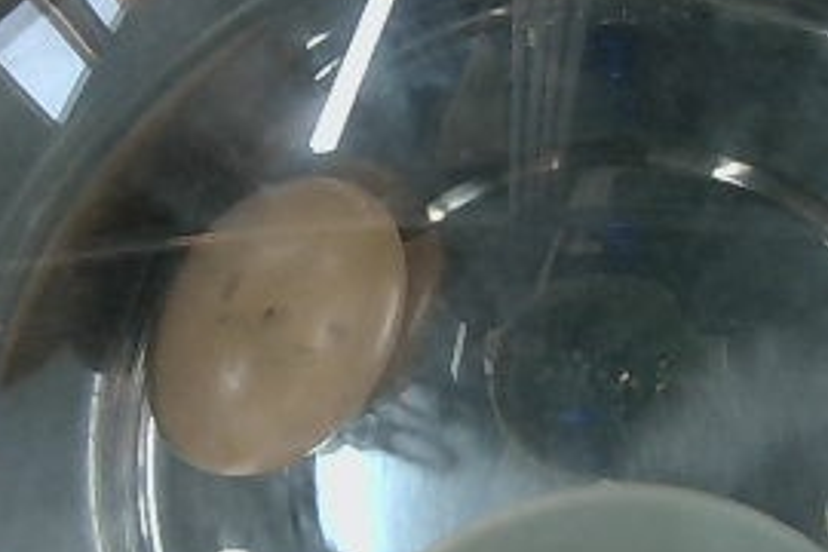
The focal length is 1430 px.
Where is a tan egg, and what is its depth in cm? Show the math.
Location: (286, 299)
Edge pixels: (207, 467), (349, 185)
Size in the image = √((349 - 207)² + (467 - 185)²) = 316 px
Physical size ≈ 5.2 cm
Depth = focal length · physical size / size in the image = 1430 · 5.2 / 316 = 23.5 cm
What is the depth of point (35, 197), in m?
0.194
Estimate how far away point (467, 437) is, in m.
0.282
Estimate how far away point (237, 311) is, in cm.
22.7
